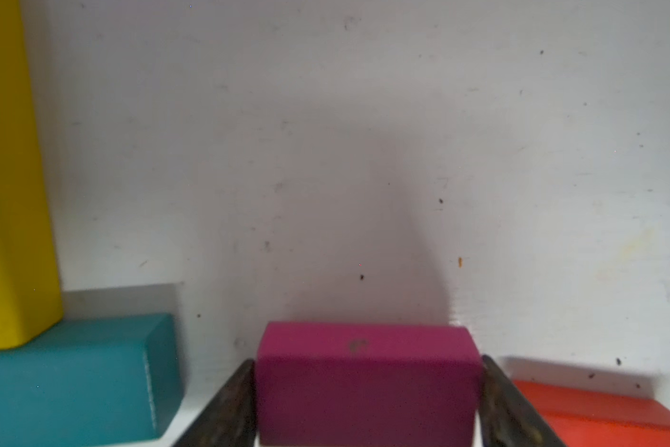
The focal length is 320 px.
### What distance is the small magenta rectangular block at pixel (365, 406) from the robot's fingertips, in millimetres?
roughly 13 mm

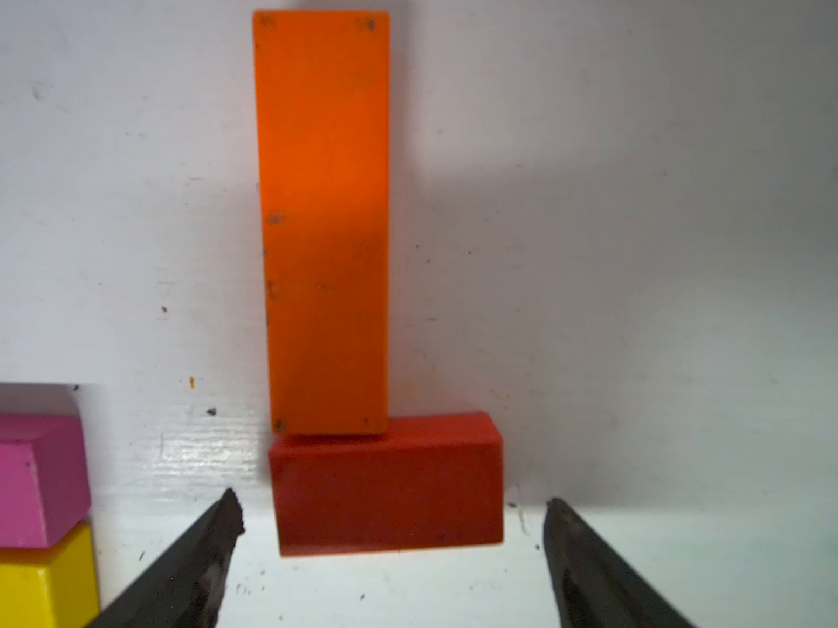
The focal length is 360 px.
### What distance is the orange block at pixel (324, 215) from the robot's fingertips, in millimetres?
roughly 74 mm

